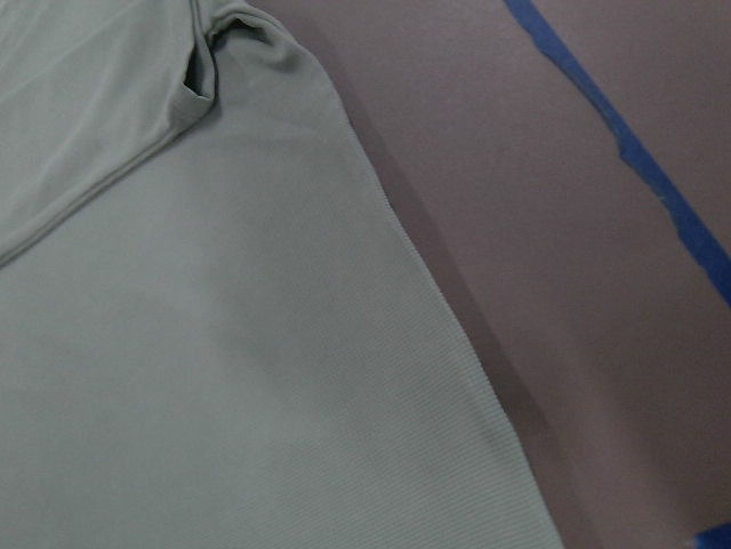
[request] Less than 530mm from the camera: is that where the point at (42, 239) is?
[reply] Yep.
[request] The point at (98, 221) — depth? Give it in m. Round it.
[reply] 0.36m.
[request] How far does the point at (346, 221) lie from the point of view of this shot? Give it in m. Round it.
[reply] 0.27m.
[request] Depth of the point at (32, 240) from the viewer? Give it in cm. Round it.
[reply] 39cm.
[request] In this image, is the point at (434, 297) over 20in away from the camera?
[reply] Nope.
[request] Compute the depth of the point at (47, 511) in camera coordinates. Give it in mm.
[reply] 335mm.
